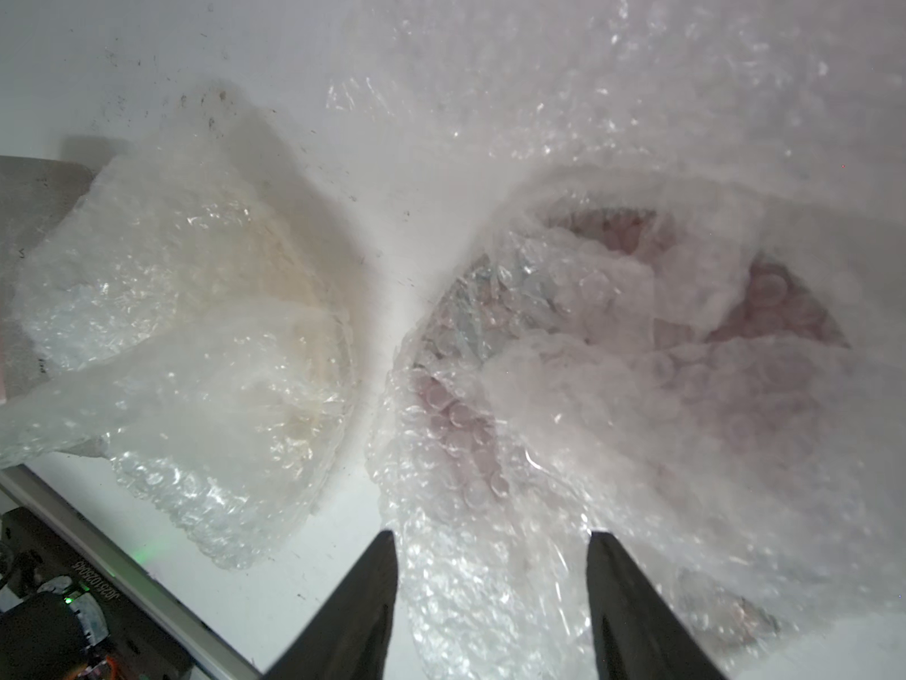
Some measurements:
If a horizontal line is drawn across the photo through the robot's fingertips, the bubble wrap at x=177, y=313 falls above it.
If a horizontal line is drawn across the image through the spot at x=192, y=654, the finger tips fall above it.
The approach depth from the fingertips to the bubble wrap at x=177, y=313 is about 0.09 m.
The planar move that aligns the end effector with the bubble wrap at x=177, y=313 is 0.13 m to the left and 0.02 m up.
